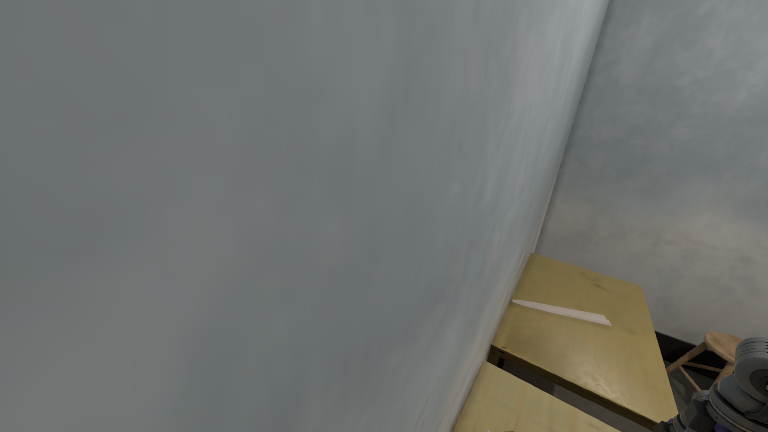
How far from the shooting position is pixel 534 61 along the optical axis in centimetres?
44.7

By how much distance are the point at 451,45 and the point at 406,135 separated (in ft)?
0.26

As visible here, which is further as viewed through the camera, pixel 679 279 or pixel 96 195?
pixel 679 279

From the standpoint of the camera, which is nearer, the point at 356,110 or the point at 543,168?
the point at 356,110

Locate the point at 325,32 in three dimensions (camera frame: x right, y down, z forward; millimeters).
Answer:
(-24, -74, 114)

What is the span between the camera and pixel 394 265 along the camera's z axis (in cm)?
22.4

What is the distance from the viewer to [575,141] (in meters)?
2.03

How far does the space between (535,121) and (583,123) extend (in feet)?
5.84

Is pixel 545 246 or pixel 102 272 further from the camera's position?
pixel 545 246

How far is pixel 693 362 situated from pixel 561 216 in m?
1.32

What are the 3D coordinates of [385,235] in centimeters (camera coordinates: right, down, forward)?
(0.1, 1.4, 19.9)

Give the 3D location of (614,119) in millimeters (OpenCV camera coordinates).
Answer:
(1528, -640, 1874)

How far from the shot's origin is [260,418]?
14.3 centimetres

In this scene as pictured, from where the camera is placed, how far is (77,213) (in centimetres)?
6.9

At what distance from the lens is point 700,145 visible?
66.42 inches

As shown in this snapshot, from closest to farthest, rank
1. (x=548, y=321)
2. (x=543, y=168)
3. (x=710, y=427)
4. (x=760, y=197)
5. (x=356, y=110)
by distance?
(x=356, y=110) < (x=710, y=427) < (x=543, y=168) < (x=548, y=321) < (x=760, y=197)

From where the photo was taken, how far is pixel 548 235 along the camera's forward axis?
7.541 feet

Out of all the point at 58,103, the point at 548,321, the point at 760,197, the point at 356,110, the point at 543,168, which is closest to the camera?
the point at 58,103

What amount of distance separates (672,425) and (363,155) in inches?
40.43

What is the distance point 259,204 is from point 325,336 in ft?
0.33

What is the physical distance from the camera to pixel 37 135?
61mm

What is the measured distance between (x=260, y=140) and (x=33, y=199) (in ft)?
0.19

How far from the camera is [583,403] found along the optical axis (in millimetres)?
1731
